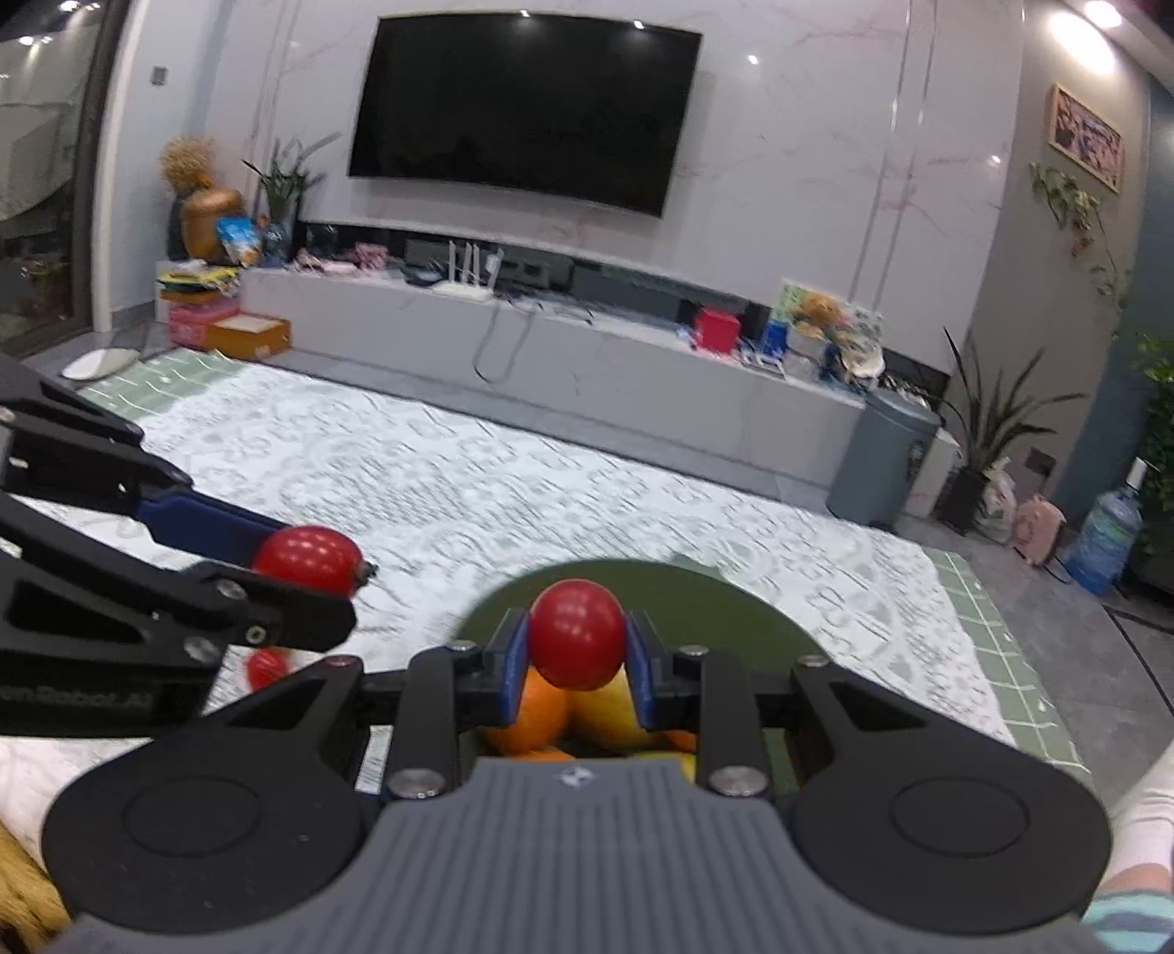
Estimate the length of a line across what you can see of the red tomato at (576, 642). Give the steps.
Actual size ≈ 2.9 cm
Edge pixels: (576, 580), (576, 690)
Size in pixels = 690 - 580 = 110 px
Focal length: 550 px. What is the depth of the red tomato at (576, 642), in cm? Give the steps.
Depth = focal length · actual size / size in pixels = 550 · 2.9 / 110 = 14.5 cm
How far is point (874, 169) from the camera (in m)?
1.458
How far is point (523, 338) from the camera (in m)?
1.744
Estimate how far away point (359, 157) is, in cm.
171.6
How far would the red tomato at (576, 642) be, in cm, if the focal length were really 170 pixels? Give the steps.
Depth = focal length · actual size / size in pixels = 170 · 2.9 / 110 = 4.5 cm
